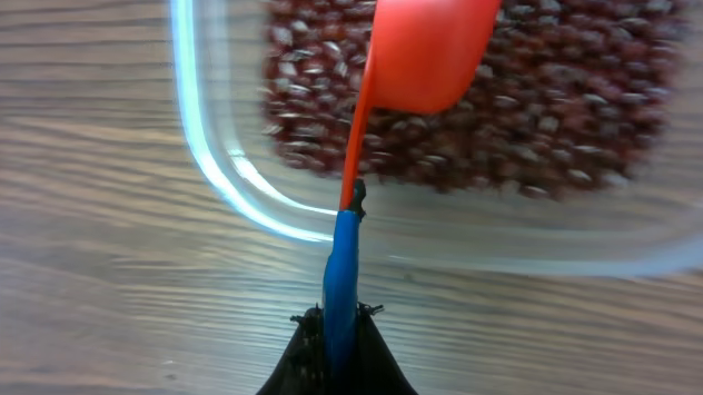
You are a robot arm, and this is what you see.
the spot at <199, 177> camera depth: 18.4 cm
the spot at <187, 293> depth (from camera): 20.4 cm
d(the spot at <507, 231>, the spot at <12, 378>): 32.9 cm
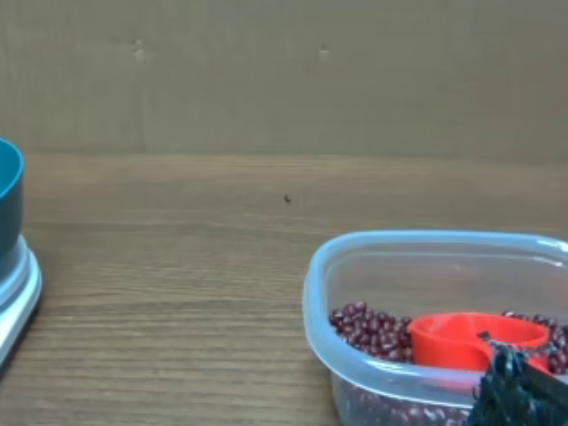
the spot at <479, 153> camera depth: 62.3 cm
the spot at <509, 20> depth (from camera): 56.1 cm
d(the spot at <522, 211>, the spot at <509, 20>): 17.8 cm
